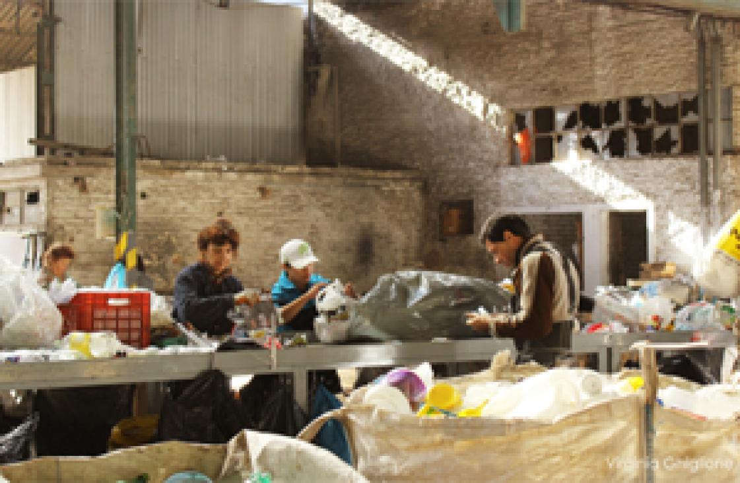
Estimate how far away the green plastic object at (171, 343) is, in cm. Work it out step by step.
Opposite edges: (156, 344), (187, 341)
Real size ≈ 17.2 cm
Size in pixels = √((187 - 156)² + (344 - 341)²) = 31 px
Focal length ≈ 680 px
Distance from the camera = focal length · real size / size in pixels = 680 · 17.2 / 31 = 377.3 cm
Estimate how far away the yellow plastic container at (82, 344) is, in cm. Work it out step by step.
Opposite edges: (82, 332), (83, 357)
Real size ≈ 11.6 cm
Size in pixels = √((83 - 82)² + (357 - 332)²) = 25 px
Distance from the camera = focal length · real size / size in pixels = 680 · 11.6 / 25 = 315.5 cm
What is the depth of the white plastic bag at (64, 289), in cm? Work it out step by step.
Opposite edges: (47, 291), (76, 291)
Real size ≈ 16.1 cm
Size in pixels = 76 - 47 = 29 px
Distance from the camera = focal length · real size / size in pixels = 680 · 16.1 / 29 = 377.5 cm
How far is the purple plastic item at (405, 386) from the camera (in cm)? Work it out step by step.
Opposite edges: (382, 376), (423, 399)
Real size ≈ 19.4 cm
Size in pixels = √((423 - 382)² + (399 - 376)²) = 47 px
Distance from the camera = focal length · real size / size in pixels = 680 · 19.4 / 47 = 280.7 cm
